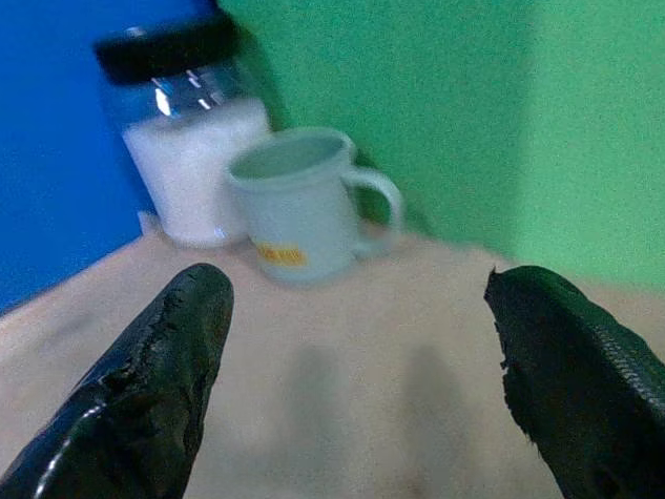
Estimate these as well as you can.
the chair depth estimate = Not found.
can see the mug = Y.
